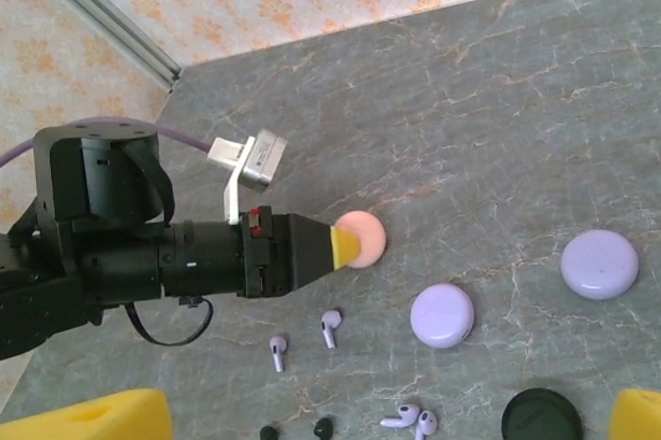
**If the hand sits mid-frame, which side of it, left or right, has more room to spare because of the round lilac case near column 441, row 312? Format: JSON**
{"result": "left"}

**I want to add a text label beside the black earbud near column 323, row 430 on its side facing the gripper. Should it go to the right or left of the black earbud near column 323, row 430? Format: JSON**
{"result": "right"}

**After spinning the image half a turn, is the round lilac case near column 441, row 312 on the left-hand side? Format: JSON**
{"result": "yes"}

